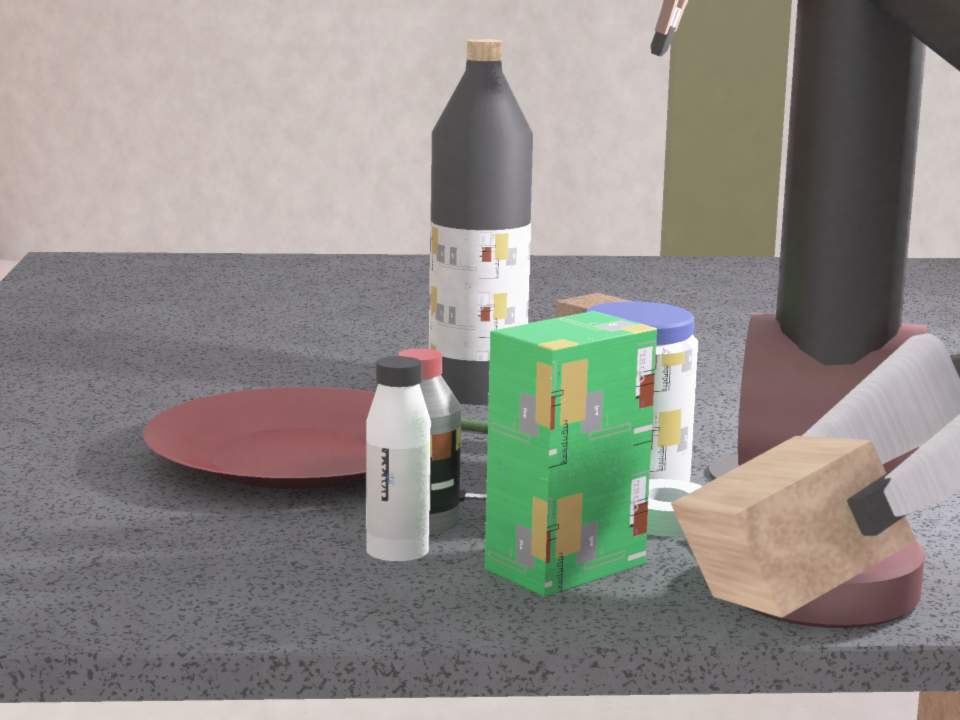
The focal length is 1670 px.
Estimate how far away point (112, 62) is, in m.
5.241
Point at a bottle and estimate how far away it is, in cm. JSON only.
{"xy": [398, 463], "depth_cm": 109.0}
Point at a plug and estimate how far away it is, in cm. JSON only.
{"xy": [664, 39], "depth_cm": 135.7}
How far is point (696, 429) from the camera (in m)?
1.407
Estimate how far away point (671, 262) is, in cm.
208.5
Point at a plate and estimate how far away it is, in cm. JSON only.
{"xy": [269, 436], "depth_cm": 135.0}
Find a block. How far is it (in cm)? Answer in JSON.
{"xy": [787, 524], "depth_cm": 49.7}
